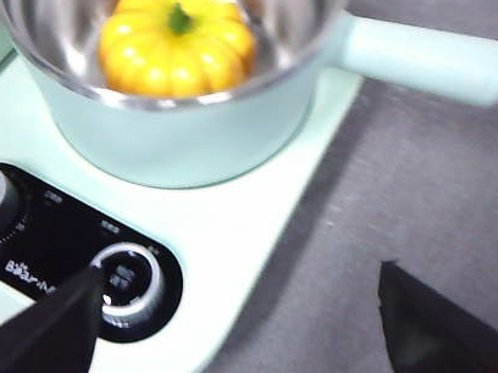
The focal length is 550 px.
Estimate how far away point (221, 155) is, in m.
0.26
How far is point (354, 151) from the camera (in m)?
0.37
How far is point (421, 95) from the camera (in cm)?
39.2
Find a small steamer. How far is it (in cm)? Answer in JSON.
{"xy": [205, 122], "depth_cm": 22.8}
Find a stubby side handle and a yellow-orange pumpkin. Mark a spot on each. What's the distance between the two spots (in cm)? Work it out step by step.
Stubby side handle: at (431, 61), depth: about 25.9 cm
Yellow-orange pumpkin: at (177, 40), depth: about 26.8 cm
Gap across the image: about 12.1 cm
Depth gap = 26.8 - 25.9 = 0.9 cm
Total distance = sqrt(gap across the image^2 + depth gap^2) = sqrt(12.1^2 + 0.9^2) = 12.1 cm
